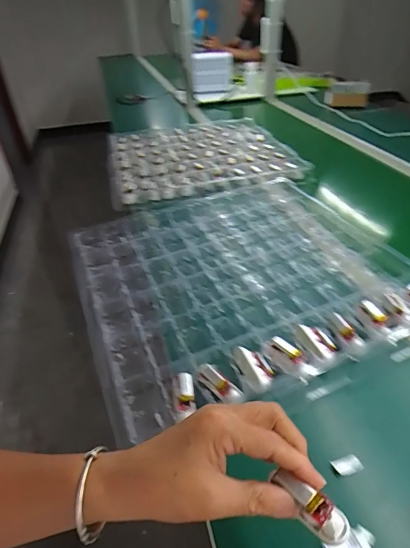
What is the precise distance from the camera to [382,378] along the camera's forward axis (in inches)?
16.33

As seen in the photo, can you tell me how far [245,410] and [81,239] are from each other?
19.70 inches

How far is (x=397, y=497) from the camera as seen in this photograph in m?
0.324

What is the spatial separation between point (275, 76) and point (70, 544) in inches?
69.48

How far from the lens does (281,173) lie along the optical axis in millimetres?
819

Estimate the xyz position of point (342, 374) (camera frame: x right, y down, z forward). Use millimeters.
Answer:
(160, 117, 418)

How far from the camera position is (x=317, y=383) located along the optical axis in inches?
15.92

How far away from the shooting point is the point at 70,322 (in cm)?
155.0

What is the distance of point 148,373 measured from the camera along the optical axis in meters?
0.413

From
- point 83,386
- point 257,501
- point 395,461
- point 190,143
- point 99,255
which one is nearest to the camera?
point 257,501

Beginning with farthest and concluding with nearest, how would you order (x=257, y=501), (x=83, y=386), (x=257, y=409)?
(x=83, y=386)
(x=257, y=409)
(x=257, y=501)

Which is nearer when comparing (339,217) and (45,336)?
(339,217)

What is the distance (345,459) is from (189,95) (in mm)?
1413

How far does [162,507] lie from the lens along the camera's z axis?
0.234m

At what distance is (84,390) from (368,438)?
1.072 meters

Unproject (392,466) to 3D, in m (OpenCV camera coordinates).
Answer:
(0.179, 0.184, 0.343)

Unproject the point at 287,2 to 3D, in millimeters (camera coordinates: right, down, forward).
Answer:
(519, -1702, 2269)

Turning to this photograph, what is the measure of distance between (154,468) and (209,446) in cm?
4.0

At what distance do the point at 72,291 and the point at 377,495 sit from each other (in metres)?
1.489

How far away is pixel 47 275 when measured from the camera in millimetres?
1655

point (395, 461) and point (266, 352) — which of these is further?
point (266, 352)

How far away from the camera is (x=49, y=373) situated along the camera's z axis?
1.295 metres

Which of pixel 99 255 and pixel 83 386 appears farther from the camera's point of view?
pixel 83 386
